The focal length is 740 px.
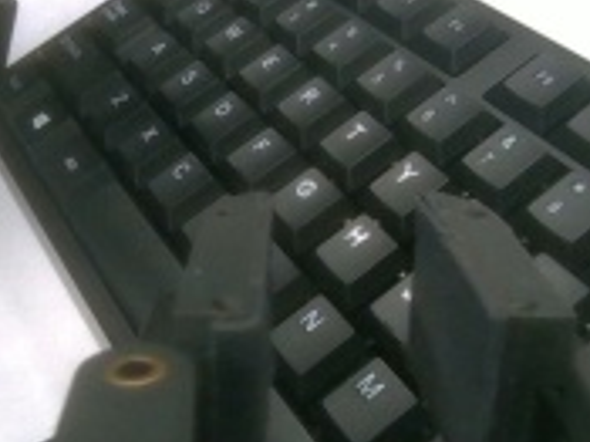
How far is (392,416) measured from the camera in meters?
0.14

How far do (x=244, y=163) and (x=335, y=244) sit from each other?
3.5 centimetres

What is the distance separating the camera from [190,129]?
194 millimetres

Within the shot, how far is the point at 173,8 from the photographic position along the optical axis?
0.23 m

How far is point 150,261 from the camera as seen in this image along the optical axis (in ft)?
0.56

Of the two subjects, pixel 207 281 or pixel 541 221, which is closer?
pixel 207 281

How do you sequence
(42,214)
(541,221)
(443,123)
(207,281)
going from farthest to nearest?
(42,214), (443,123), (541,221), (207,281)

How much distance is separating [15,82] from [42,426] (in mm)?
109

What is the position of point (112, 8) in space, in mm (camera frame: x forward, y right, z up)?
(233, -59, 69)

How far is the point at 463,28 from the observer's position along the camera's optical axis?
7.29 inches

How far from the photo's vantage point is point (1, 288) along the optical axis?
20.2cm

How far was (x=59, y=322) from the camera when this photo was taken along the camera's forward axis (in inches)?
7.52

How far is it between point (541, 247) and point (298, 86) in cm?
7.7

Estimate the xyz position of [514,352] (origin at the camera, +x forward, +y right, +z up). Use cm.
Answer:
(7.4, 2.2, -1.3)

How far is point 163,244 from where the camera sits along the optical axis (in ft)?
0.57

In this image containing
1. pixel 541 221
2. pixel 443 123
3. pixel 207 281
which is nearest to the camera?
pixel 207 281

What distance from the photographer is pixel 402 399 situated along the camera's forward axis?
0.447 ft

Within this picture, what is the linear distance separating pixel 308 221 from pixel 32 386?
8.2 cm

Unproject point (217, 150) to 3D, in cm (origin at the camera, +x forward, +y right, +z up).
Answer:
(18.7, -2.0, 1.8)

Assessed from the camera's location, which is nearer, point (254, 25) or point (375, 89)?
point (375, 89)

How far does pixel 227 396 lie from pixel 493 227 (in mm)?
41

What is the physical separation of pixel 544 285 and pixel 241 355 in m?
0.03

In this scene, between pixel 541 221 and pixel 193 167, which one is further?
pixel 193 167
